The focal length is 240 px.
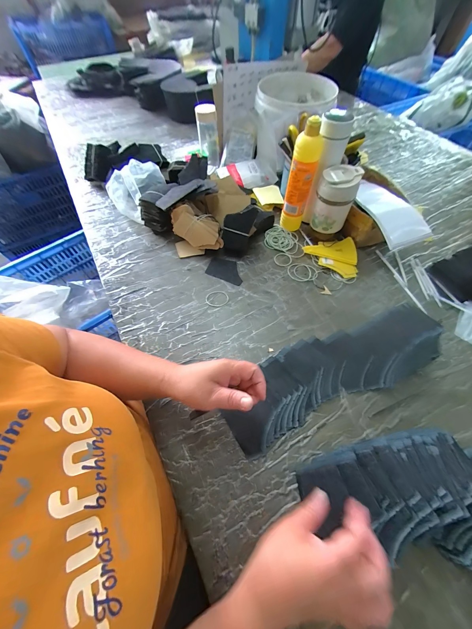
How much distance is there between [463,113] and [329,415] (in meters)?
1.740

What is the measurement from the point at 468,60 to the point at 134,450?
2425 mm

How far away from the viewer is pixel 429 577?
29.0 cm

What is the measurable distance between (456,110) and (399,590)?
1.870 meters

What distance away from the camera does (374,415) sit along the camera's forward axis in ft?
1.277

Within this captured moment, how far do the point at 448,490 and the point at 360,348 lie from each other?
0.699 ft

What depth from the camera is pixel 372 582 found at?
22.3 cm

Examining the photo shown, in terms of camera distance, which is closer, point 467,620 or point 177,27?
point 467,620

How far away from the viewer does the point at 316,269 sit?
0.554 metres

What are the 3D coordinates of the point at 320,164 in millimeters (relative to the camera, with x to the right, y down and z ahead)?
(178, -318, 500)

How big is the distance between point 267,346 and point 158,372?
0.714 ft

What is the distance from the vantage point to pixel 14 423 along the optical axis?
183mm

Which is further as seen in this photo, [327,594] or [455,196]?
[455,196]

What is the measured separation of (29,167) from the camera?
1039mm

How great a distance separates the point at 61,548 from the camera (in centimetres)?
16.9

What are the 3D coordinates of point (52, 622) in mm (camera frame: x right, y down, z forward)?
(-115, 193, 148)

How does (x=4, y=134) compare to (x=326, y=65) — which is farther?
(x=326, y=65)

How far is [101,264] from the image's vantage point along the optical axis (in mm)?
552

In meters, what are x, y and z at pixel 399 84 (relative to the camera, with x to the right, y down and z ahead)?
(1.145, -1.614, 1.654)

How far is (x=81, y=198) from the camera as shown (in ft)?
2.214

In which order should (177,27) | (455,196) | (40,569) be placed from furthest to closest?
(177,27)
(455,196)
(40,569)

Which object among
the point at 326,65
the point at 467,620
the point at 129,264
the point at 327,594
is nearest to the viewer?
the point at 327,594

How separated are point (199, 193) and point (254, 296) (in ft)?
0.873
